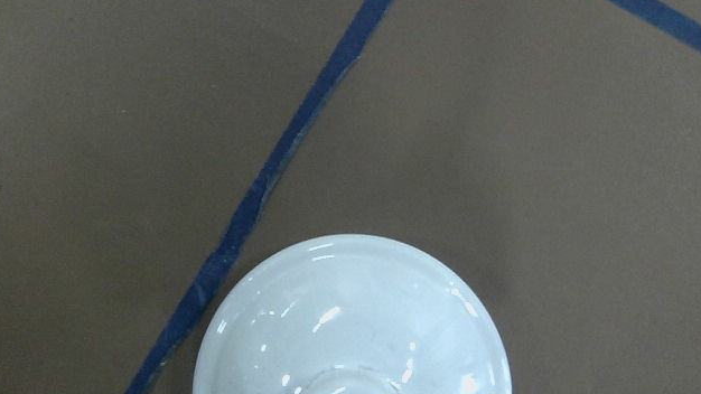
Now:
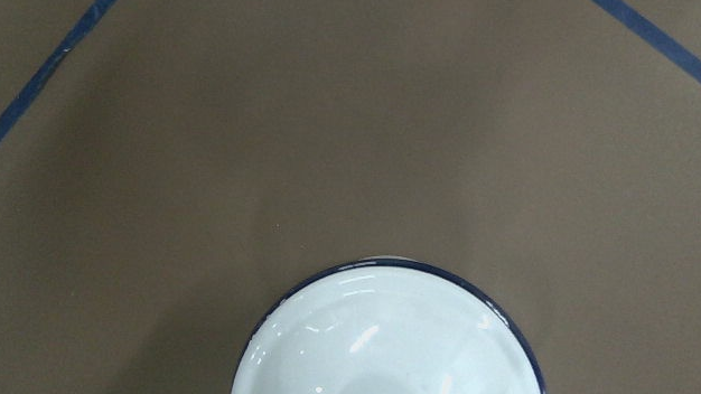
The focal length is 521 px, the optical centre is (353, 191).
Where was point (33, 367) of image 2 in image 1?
out of view
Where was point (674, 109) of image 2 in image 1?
out of view
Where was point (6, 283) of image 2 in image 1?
out of view
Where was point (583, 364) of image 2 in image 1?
out of view
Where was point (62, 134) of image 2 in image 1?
out of view
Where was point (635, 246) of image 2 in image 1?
out of view
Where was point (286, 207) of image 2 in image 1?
out of view
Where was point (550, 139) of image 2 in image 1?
out of view
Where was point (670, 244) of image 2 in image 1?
out of view
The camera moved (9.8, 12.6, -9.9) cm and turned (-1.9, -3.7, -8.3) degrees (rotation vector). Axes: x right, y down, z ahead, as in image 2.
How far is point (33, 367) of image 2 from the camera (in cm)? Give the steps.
Match in image 1: out of view, so can't triangulate
Depth ≈ 28.6 cm
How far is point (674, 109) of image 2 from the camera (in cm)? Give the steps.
Match in image 1: out of view, so can't triangulate
Depth ≈ 27.1 cm
